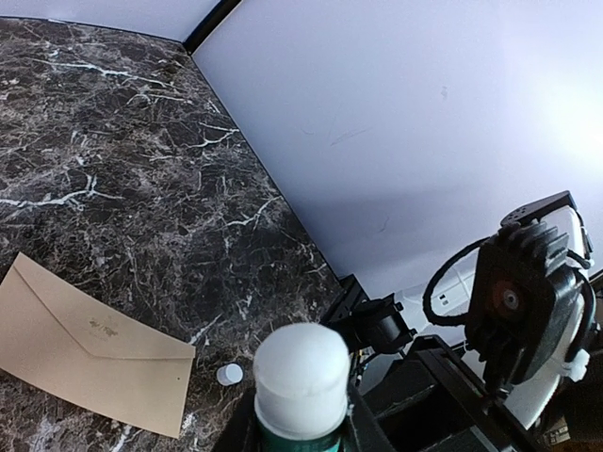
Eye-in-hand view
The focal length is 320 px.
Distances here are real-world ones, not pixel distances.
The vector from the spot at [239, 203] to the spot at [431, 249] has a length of 40cm.
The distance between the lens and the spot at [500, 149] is 53cm.
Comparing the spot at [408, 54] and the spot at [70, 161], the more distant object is the spot at [408, 54].
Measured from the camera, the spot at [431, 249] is 64cm away.
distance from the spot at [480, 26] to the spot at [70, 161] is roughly 73cm
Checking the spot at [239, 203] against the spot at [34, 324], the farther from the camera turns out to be the spot at [239, 203].
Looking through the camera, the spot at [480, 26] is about 47cm away.
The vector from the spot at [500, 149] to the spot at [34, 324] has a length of 75cm.
